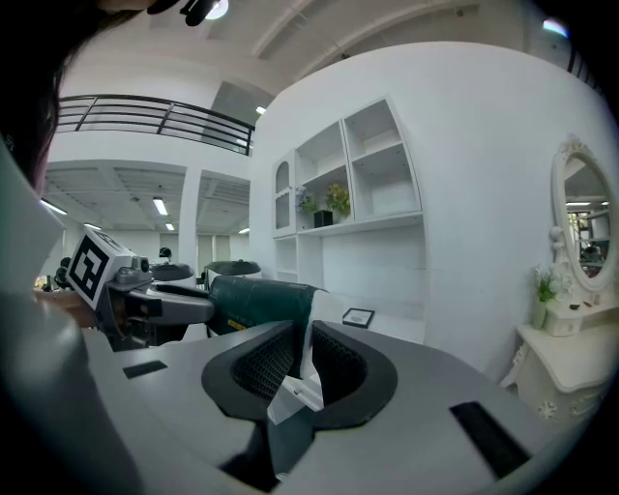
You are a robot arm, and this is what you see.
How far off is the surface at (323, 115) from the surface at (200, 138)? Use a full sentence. The distance separating the surface at (200, 138) and the surface at (323, 115) is roughly 89.6 inches.
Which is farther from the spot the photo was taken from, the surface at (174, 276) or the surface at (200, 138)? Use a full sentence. Between the surface at (174, 276) and the surface at (200, 138), the more distant from the lens is the surface at (200, 138).
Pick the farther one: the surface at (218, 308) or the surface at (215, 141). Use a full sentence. Between the surface at (218, 308) and the surface at (215, 141), the object deeper in the scene is the surface at (215, 141).
